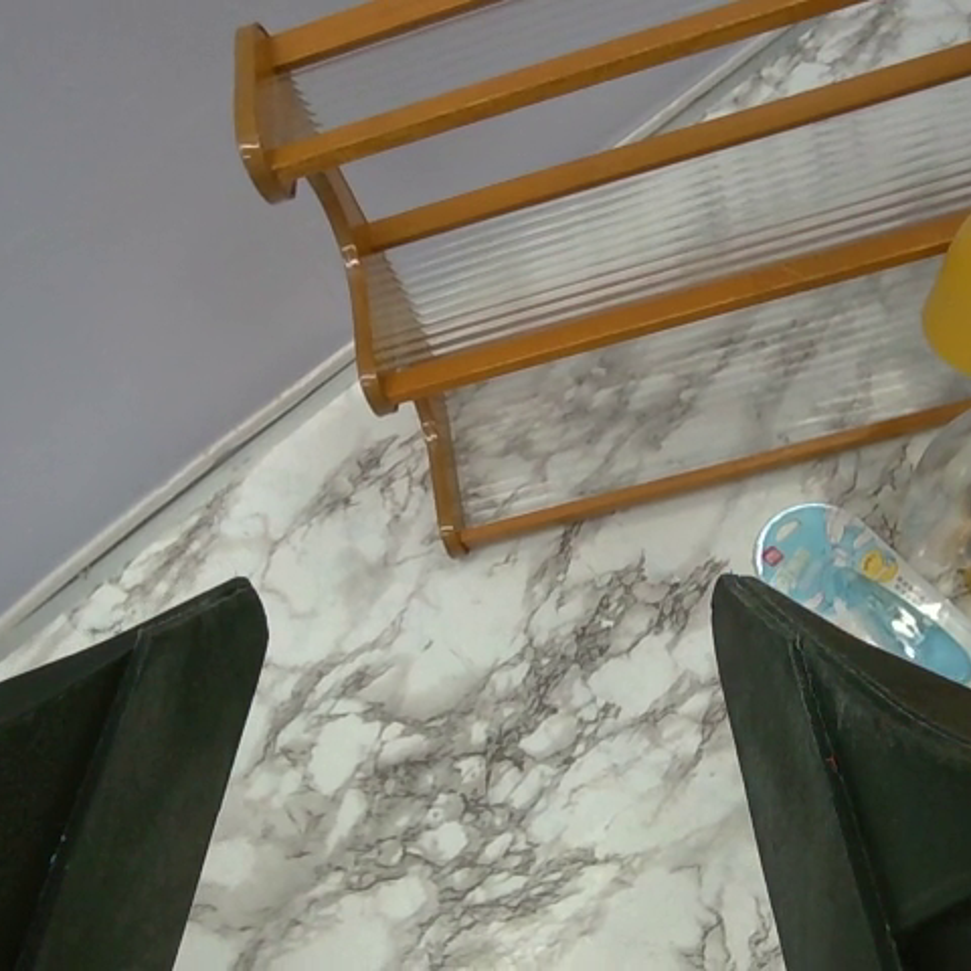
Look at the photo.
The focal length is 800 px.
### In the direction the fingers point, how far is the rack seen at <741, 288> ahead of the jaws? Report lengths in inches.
About 11.4 in, forward only.

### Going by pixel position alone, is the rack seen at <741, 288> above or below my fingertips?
The rack seen at <741, 288> appears above the fingertips in the shot.

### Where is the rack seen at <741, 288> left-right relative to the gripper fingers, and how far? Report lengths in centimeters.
Roughly 13.0 cm to the right.

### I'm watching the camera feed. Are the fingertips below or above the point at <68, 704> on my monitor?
The fingertips appear above the point at <68, 704> in the image.

